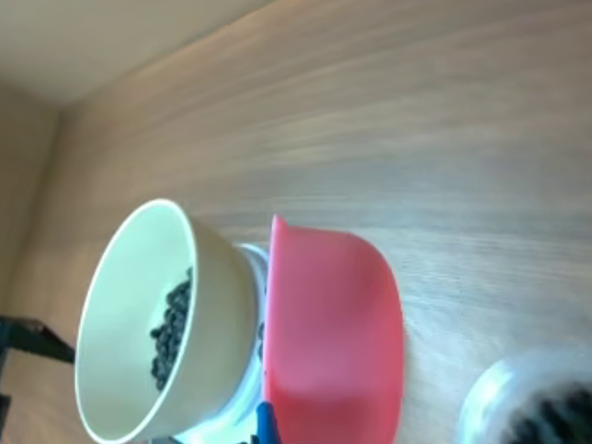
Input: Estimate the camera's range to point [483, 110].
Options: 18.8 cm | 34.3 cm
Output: 34.3 cm
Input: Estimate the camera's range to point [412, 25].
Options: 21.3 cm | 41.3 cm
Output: 41.3 cm
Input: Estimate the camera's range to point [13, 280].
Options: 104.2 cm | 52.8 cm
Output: 104.2 cm
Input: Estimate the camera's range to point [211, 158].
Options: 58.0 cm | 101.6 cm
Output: 58.0 cm
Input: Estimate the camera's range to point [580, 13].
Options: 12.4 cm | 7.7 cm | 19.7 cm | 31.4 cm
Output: 31.4 cm
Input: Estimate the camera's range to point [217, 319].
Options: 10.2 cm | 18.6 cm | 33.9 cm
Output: 33.9 cm
